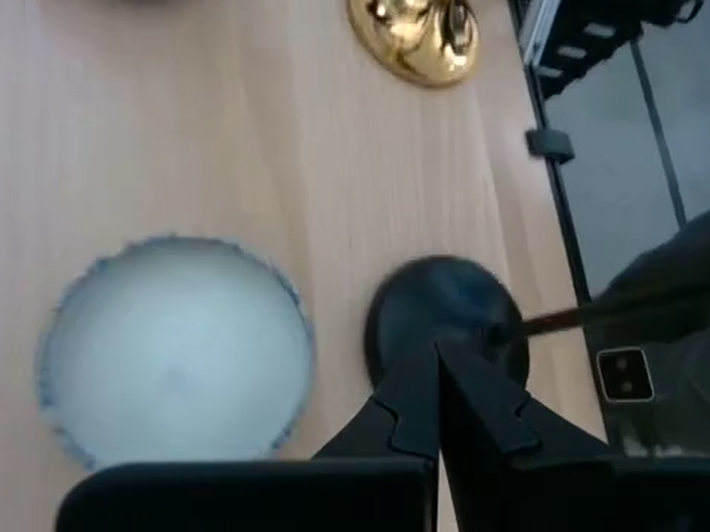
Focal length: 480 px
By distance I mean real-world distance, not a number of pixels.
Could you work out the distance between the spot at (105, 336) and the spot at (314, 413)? 6.8 centimetres
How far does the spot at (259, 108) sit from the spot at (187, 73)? 2.6 centimetres
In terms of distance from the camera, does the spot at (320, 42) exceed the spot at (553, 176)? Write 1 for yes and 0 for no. 0
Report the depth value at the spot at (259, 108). 17.3 centimetres
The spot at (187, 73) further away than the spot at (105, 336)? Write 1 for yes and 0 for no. 1
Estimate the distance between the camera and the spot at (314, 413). 15.2 centimetres
